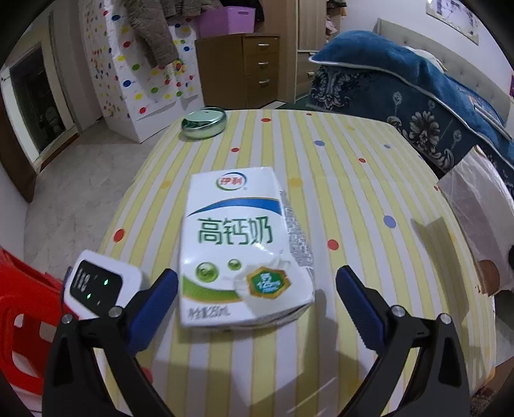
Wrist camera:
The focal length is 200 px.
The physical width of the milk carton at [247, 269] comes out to 76 millimetres.
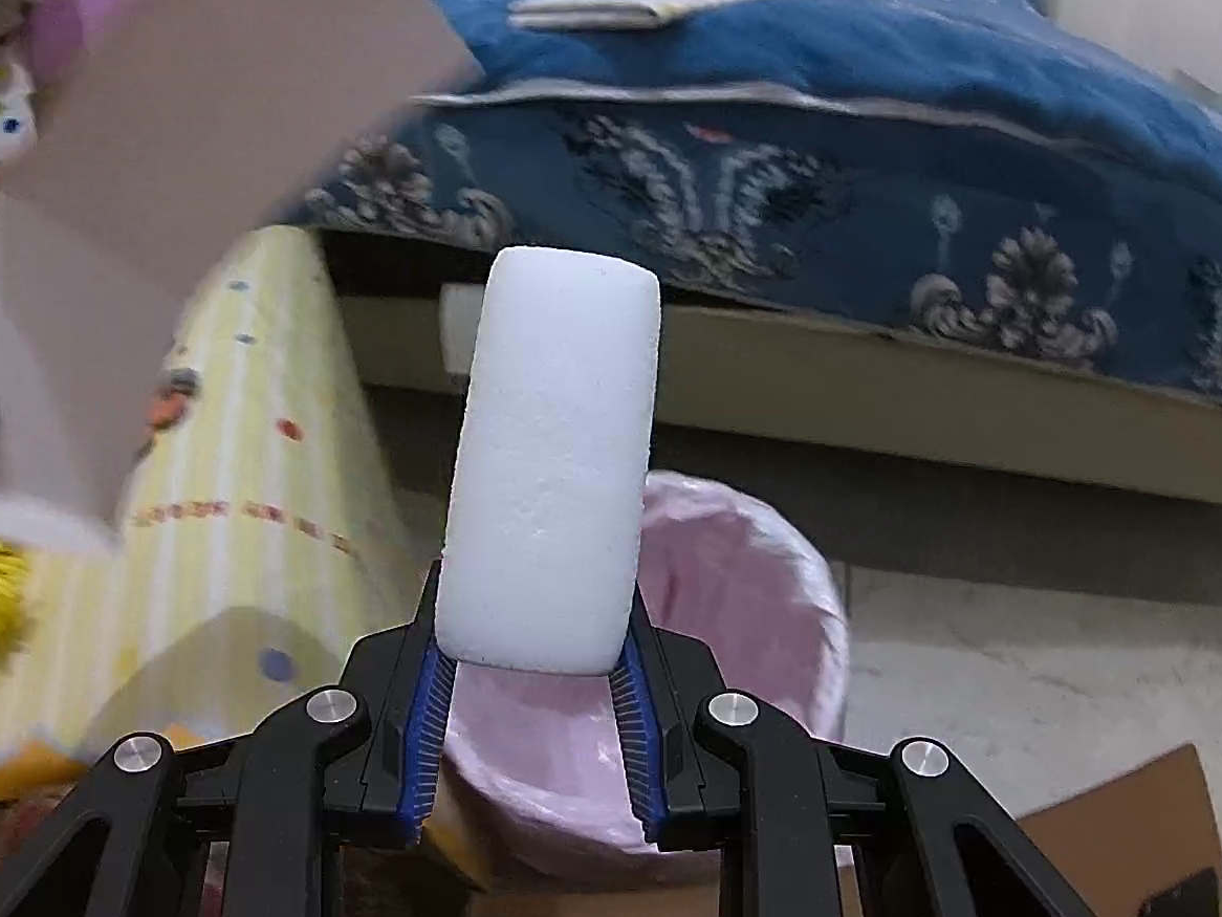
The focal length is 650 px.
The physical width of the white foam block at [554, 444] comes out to 28 millimetres.
